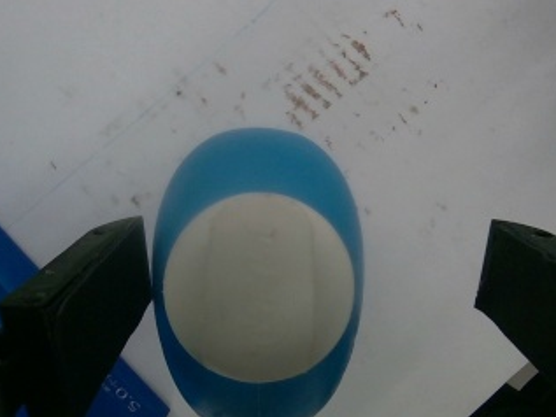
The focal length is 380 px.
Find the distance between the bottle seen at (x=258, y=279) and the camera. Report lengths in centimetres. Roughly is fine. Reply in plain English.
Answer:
The camera is separated from the bottle seen at (x=258, y=279) by 6 centimeters.
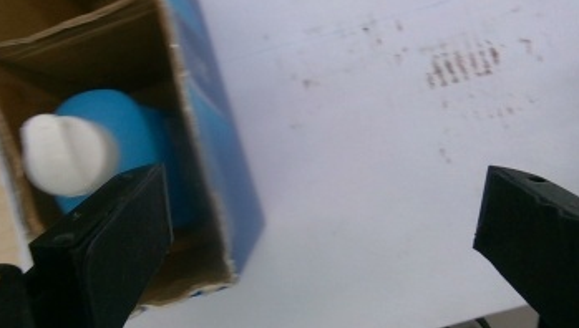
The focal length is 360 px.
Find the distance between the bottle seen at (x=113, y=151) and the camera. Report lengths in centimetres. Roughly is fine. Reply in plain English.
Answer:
The camera is separated from the bottle seen at (x=113, y=151) by 16 centimeters.
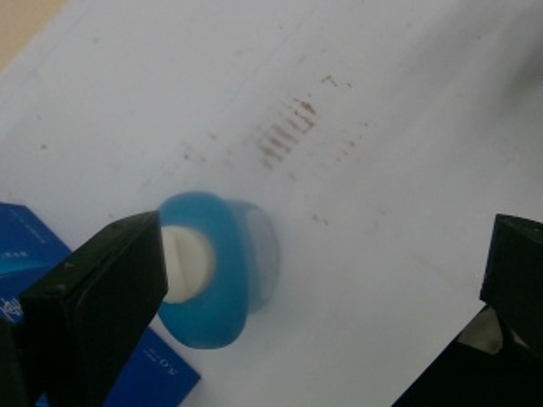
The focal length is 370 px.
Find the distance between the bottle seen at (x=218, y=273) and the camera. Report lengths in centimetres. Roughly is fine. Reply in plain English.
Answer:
The camera is separated from the bottle seen at (x=218, y=273) by 17 centimeters.
